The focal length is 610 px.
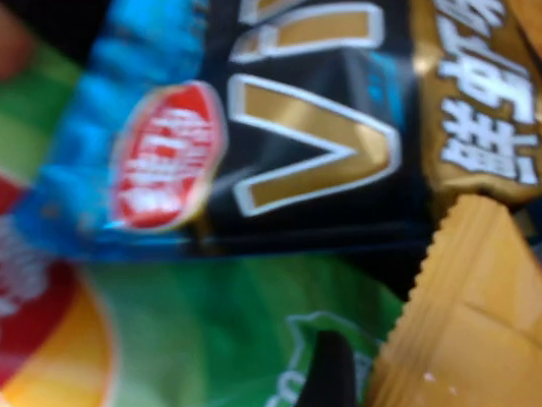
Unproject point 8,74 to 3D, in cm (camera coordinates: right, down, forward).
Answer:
(-5.7, -2.8, 13.6)

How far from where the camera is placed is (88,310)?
12.3cm

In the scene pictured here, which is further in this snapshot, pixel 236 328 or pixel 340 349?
pixel 236 328

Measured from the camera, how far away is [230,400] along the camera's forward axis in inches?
4.89

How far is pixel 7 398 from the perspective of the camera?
0.366ft

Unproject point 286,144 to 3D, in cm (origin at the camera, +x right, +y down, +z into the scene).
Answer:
(0.3, -1.2, 12.4)

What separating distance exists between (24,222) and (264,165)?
0.049m

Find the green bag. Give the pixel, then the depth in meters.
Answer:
[234, 343], 0.130 meters

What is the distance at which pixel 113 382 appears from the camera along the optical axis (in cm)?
11.9

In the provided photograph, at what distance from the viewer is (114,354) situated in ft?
0.396

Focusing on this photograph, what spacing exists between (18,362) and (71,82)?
0.065 meters

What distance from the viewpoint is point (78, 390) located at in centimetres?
11.6

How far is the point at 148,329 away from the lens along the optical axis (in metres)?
0.126

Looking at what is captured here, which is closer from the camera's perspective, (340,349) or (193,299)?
(340,349)

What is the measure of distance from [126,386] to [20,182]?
0.152ft

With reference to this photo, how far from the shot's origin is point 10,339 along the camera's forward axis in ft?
0.378
